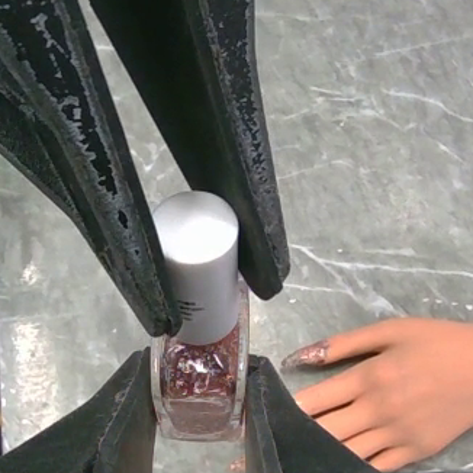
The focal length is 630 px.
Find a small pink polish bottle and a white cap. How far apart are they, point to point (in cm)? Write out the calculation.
Small pink polish bottle: at (199, 357), depth ≈ 12.7 cm
White cap: at (195, 218), depth ≈ 10.8 cm
Offset in the image plane ≈ 2.6 cm
Depth offset = 12.7 - 10.8 = 1.9 cm
Total distance = sqrt(offset in the image plane^2 + depth offset^2) = sqrt(2.6^2 + 1.9^2) = 3.2 cm
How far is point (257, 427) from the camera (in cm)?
10.0
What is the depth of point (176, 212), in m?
0.109
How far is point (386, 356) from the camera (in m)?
0.389
